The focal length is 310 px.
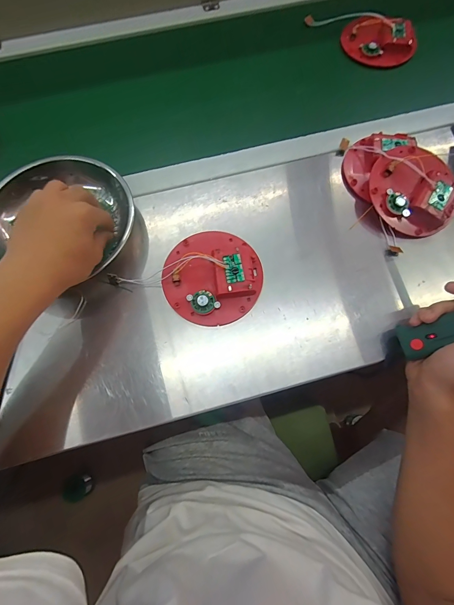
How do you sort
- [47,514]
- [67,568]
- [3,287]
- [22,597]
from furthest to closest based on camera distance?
[47,514]
[3,287]
[67,568]
[22,597]

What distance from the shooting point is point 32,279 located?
0.28 m

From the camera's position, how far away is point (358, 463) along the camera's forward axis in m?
0.48

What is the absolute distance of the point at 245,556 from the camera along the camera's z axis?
1.013 ft

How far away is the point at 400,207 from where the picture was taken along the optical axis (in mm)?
390

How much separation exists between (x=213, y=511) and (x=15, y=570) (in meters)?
0.22

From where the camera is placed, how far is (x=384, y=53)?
49.7 centimetres

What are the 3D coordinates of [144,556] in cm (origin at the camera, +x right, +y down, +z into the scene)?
(-9.5, 29.3, 35.3)

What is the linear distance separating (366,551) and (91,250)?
1.619 feet

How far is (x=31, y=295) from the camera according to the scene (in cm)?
27.7

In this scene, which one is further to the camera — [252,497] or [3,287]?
[252,497]

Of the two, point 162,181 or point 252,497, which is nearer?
point 252,497

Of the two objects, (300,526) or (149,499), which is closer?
(300,526)

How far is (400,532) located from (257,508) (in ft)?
0.53

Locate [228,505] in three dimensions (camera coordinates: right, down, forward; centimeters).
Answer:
(0.1, 25.0, 37.6)

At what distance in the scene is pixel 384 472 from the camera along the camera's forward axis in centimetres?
43.3

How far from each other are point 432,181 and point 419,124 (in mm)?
202

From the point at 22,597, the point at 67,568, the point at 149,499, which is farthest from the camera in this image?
the point at 149,499

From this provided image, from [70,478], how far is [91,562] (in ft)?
0.76

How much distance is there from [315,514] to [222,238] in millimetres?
376

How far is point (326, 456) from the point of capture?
1.856 ft

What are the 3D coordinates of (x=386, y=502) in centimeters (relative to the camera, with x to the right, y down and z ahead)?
(21.6, 27.1, 41.5)

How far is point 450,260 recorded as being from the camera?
15.68 inches
